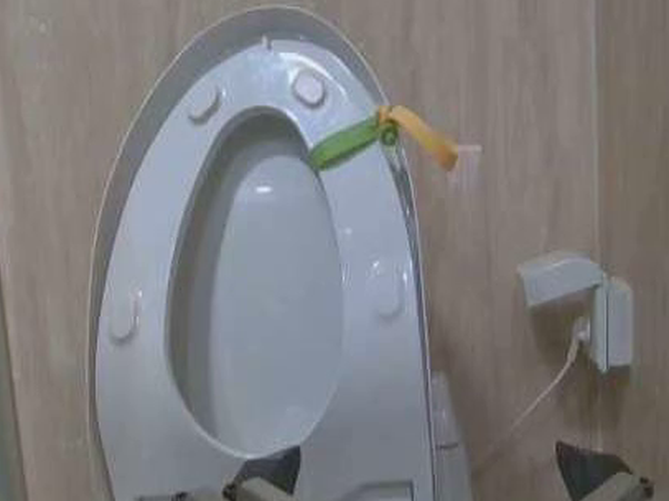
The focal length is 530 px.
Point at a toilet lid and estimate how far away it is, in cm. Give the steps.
Pixel: (257, 299)
Opposite edges: (92, 272), (417, 257)
Size in pixels = sqrt((417 - 92)^2 + (272 - 257)^2) = 325 px
Physical size: about 37.0 cm
Depth = focal length * physical size / size in pixels = 530 * 37.0 / 325 = 60.3 cm
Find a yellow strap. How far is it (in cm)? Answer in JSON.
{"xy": [392, 112], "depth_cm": 58.0}
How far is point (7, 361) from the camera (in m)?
0.965
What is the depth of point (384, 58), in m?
0.899
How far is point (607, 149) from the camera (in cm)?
85.8
